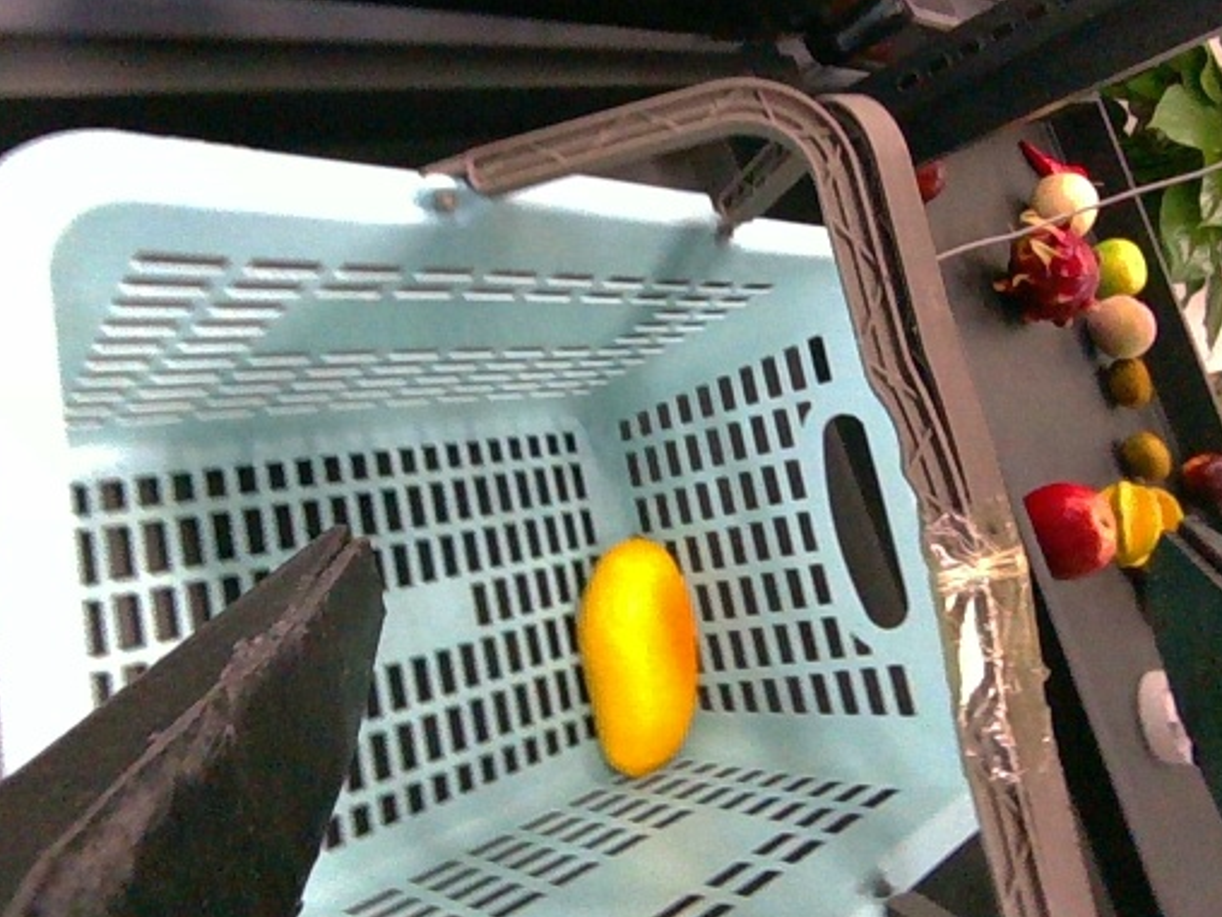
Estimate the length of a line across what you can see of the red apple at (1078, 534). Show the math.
Physical span: about 8.7 cm
Opposite edges: (1060, 485), (1092, 570)
Span in pixels = sqrt((1092 - 1060)^2 + (570 - 485)^2) = 91 px
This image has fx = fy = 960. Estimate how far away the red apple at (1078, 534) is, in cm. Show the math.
Distance = focal length * physical span / span in pixels = 960 * 8.7 / 91 = 91.8 cm
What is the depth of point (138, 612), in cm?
37.7
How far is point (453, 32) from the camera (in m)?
0.509
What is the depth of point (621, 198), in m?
0.344
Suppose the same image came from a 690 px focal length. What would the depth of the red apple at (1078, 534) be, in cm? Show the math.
Distance = focal length * physical span / span in pixels = 690 * 8.7 / 91 = 66.0 cm
